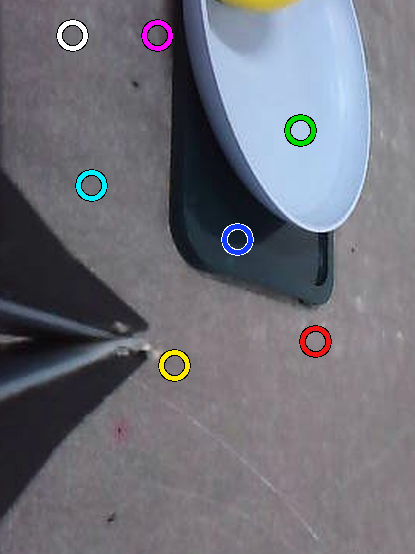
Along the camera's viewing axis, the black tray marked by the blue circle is 383 mm out.
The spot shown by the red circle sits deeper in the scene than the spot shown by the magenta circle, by 104 mm.
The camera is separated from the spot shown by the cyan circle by 308 mm.
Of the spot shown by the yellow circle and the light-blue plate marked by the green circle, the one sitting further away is the light-blue plate marked by the green circle.
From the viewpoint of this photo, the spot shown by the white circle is 309 mm away.
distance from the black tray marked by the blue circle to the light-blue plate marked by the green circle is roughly 103 mm
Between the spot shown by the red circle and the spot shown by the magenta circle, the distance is 213 mm.
